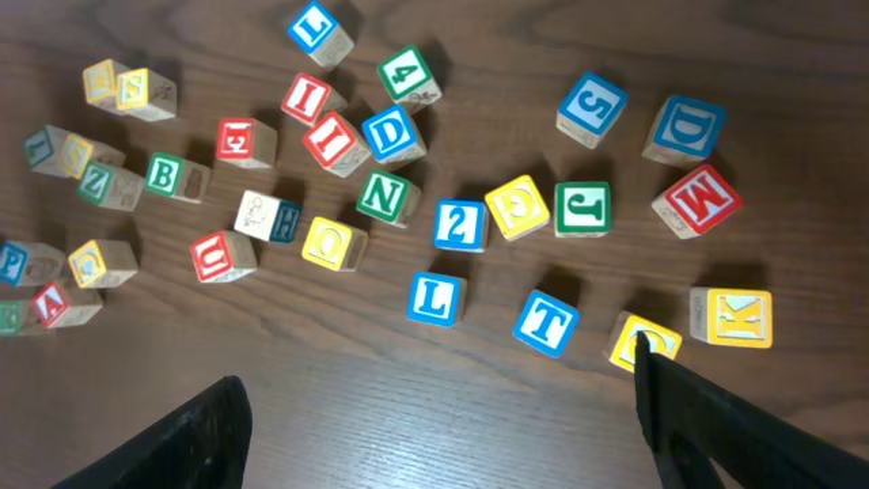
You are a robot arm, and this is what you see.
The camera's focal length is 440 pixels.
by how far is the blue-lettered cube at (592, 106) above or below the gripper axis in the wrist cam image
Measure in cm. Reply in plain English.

3.6 centimeters up in the tool frame.

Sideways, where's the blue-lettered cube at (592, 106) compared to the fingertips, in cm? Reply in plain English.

9.5 centimeters to the right, approximately.

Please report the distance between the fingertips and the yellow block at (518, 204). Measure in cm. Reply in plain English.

Approximately 18.9 centimeters.

